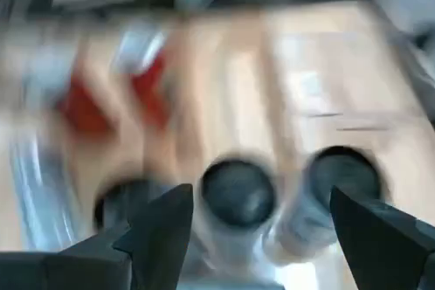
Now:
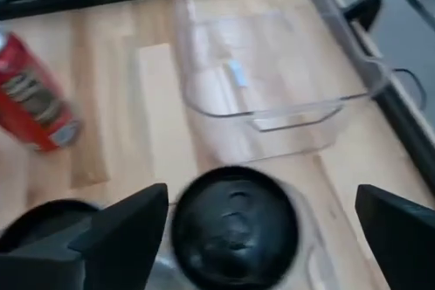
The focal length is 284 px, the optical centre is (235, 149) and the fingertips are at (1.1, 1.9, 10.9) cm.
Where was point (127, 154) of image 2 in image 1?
[218, 133]
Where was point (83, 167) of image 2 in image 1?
[184, 141]
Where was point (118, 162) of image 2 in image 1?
[211, 139]
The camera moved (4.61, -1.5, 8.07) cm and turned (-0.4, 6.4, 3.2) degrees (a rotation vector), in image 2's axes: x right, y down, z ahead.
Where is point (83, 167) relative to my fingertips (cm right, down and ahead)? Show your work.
In image 1: (184, 141)
Lens distortion: small
With the camera's turn undone = (184, 141) rotated by (0.4, -6.4, -3.2) degrees = (150, 143)
Shift in x = 150 - 83 = 67 px
Pixels from centre = 150 - 235 = -85 px
Depth = (focal length * move right - pixels from centre * move ahead) / shift = (284 * 4.61 - (-85) * 8.07) / 67 = (1309.24 - (-685.95)) / 67 = 1995.19 / 67 = 29.8 cm
Right of the camera: about -16.1 cm
Down from the camera: about 1.9 cm
Offset = (right, down, depth) - fingertips = (-16.1, 1.9, 29.8) - (1.1, 1.9, 10.9) = (-17.2, 0.0, 18.9) cm
If I closed now, would that point be between the fingertips? no
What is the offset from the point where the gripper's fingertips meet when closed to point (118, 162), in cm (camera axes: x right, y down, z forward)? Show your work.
In image 1: (211, 139)
Lens distortion: small
With the camera's turn undone = (211, 139) rotated by (0.4, -6.4, -3.2) degrees = (178, 139)
Shift in x = 178 - 118 = 60 px
Pixels from centre = 178 - 235 = -57 px
Depth = (focal length * move right - pixels from centre * move ahead) / shift = (284 * 4.61 - (-57) * 8.07) / 60 = (1309.24 - (-459.99)) / 60 = 1769.23 / 60 = 29.5 cm
Right of the camera = (x - centre x) * depth / focal length = (118 - 235) * 29.5 / 284 = -12.2 cm
Down from the camera = (y - centre y) * depth / focal length = (162 - 149) * 29.5 / 284 = 1.4 cm
Offset = (right, down, depth) - fingertips = (-12.2, 1.4, 29.5) - (1.1, 1.9, 10.9) = (-13.3, -0.5, 18.6) cm
If I closed now, would that point be between the fingertips? no
